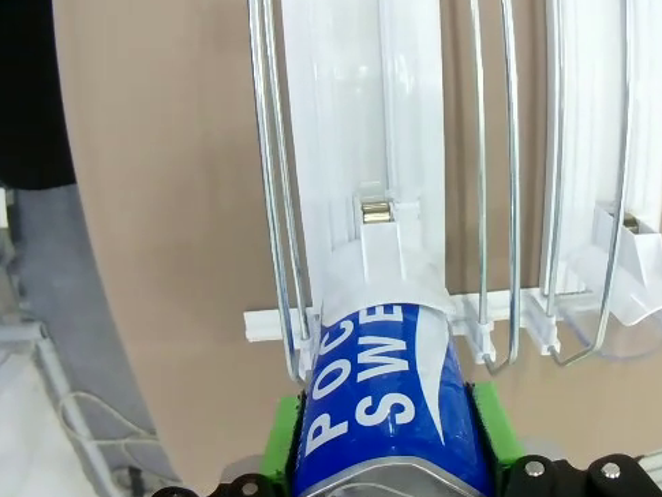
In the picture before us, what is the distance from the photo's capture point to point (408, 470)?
97 millimetres

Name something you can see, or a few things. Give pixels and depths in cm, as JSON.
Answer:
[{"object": "dispenser", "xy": [382, 107], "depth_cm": 20.3}, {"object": "blue Pocari can", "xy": [389, 406], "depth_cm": 11.1}]

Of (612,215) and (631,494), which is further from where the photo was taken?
(612,215)

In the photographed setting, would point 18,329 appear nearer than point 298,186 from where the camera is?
No

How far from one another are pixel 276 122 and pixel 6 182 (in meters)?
0.774

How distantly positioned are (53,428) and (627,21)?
1733 mm

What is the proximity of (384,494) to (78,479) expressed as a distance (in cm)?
178.1

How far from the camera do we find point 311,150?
0.693 ft

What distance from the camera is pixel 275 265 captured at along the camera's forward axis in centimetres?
23.6

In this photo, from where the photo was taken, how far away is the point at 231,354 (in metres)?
0.257

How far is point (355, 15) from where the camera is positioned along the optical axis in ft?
0.625

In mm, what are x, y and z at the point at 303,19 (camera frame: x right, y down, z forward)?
(-13, -95, 191)

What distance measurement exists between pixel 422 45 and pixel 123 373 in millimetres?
1427

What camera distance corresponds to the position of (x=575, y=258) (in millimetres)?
224

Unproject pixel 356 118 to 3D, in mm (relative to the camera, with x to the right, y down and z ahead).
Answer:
(10, -56, 205)

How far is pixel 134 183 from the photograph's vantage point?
22.4 cm

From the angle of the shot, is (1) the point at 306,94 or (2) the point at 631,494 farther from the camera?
(1) the point at 306,94

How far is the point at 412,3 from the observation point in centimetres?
18.7
